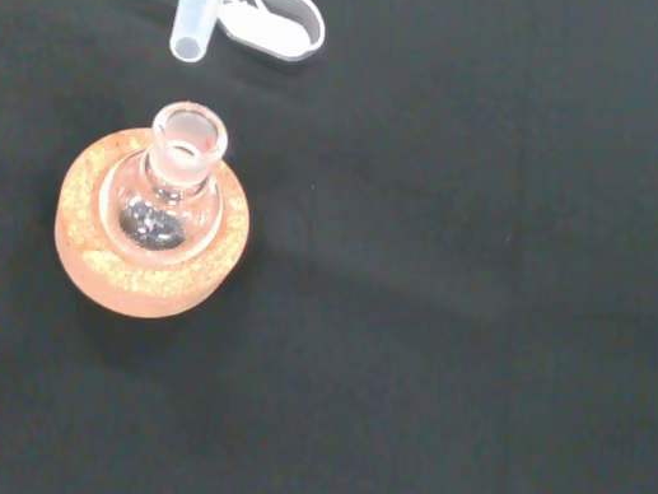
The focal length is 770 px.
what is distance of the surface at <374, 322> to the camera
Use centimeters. 38.3 cm, roughly.
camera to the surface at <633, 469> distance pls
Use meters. Its depth is about 0.413 m.
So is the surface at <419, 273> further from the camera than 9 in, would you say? Yes.
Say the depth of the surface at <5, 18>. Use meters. It's 0.363 m away.
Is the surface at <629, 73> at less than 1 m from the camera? Yes.
